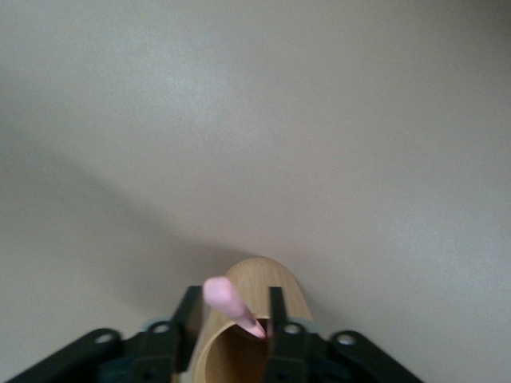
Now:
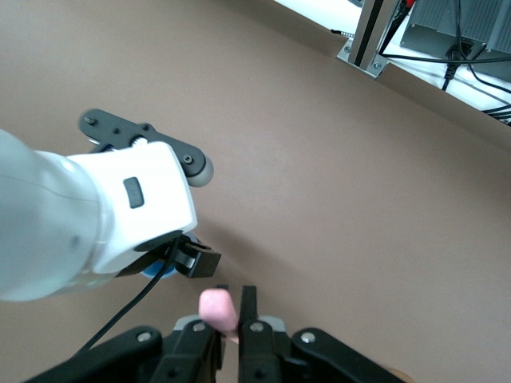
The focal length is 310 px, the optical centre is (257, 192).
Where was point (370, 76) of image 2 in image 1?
out of view
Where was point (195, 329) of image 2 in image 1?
on the gripper
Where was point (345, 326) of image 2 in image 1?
[176, 196]
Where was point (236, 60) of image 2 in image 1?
out of view
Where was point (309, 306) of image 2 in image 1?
[116, 168]
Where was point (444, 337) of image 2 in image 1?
[330, 203]
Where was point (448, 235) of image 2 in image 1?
[346, 42]
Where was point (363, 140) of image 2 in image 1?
out of view
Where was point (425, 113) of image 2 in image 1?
out of view
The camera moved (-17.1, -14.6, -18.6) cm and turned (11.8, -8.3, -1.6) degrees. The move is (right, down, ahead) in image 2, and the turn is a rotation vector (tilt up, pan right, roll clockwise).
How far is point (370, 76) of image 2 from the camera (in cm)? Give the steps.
In image 1: out of view, so can't triangulate
Estimated depth ≈ 53.8 cm
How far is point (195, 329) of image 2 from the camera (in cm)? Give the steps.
In image 1: it moves with the camera, so can't triangulate
Estimated depth ≈ 11.6 cm
